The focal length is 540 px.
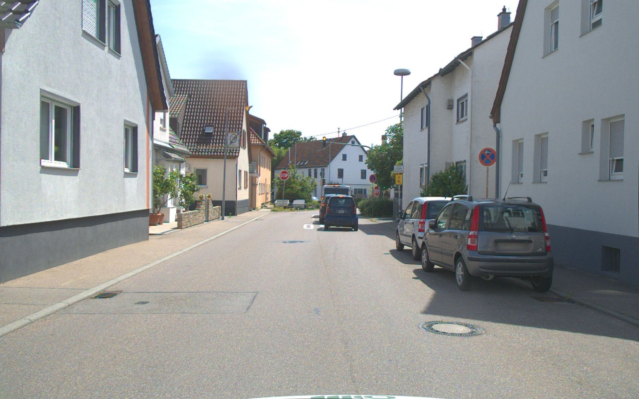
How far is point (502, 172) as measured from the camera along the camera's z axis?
1602 cm

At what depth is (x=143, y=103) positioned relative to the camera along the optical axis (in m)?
15.8

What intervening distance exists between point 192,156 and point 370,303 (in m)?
30.6

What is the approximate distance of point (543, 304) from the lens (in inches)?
313

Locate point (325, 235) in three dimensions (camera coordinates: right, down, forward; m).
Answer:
(0.05, 1.44, 20.49)

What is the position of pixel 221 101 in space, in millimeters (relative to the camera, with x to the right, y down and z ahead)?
(-7660, -6705, 39703)

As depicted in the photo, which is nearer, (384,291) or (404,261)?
(384,291)

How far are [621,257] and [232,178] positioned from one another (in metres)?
29.5

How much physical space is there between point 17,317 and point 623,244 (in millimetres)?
9787

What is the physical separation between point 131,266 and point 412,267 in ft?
19.6

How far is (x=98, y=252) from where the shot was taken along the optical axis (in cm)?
1269

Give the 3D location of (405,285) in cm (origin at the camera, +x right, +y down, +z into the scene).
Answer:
(139, 148, 928)

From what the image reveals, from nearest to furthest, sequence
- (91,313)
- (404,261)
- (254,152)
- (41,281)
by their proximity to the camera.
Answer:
(91,313) → (41,281) → (404,261) → (254,152)

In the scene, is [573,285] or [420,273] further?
[420,273]

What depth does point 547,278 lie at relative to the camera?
8992 millimetres

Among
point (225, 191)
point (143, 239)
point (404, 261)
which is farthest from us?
point (225, 191)

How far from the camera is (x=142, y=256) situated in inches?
505

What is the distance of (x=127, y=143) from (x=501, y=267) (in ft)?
36.1

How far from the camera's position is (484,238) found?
8816mm

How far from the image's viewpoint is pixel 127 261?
11.9 meters

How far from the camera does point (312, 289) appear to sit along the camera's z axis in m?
8.78

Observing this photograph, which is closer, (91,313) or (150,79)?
(91,313)

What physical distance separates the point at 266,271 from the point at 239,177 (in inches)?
1101
